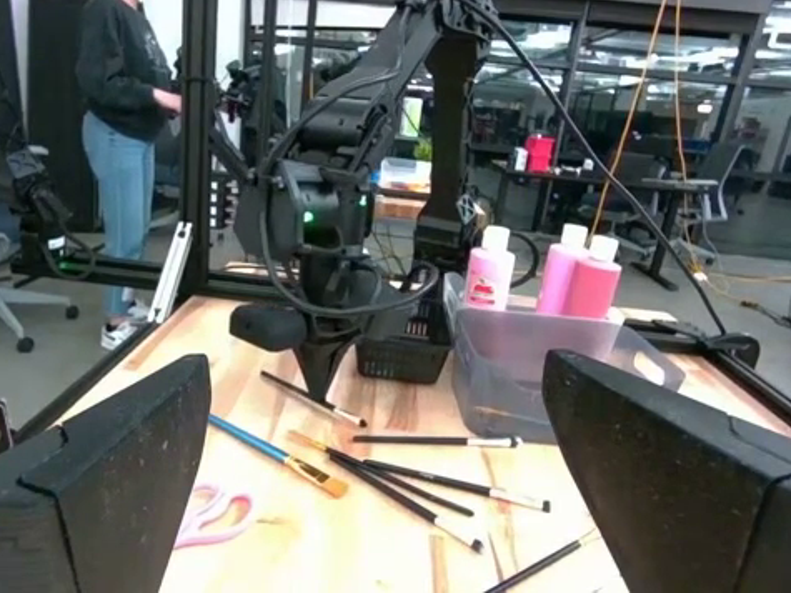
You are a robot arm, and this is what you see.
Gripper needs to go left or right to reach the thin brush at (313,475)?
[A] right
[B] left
B
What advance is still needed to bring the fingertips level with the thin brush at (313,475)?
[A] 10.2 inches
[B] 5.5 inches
A
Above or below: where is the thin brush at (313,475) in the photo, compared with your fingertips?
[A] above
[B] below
B
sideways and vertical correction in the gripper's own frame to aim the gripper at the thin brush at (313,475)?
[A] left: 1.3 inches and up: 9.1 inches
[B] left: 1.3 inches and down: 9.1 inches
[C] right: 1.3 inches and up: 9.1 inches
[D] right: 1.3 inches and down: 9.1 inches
B
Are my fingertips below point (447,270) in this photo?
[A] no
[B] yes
B
